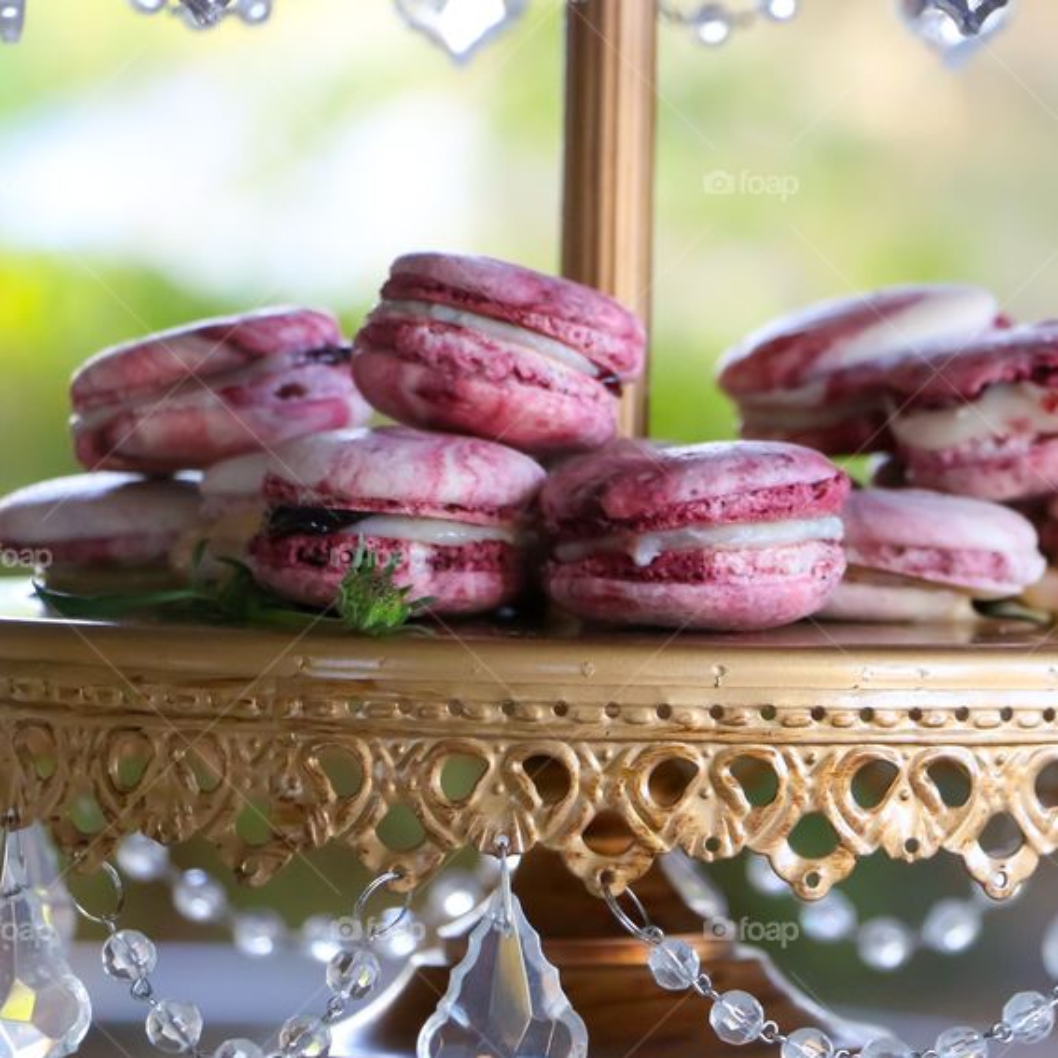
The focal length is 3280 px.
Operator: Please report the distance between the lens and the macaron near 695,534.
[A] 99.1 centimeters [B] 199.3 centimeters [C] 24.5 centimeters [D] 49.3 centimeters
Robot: [D] 49.3 centimeters
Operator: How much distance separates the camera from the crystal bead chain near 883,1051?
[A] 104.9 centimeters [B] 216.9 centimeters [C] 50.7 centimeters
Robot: [C] 50.7 centimeters
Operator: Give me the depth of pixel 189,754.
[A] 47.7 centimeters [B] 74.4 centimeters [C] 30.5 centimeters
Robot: [A] 47.7 centimeters
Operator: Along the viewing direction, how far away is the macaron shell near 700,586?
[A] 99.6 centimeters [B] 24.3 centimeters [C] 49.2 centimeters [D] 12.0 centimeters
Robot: [C] 49.2 centimeters
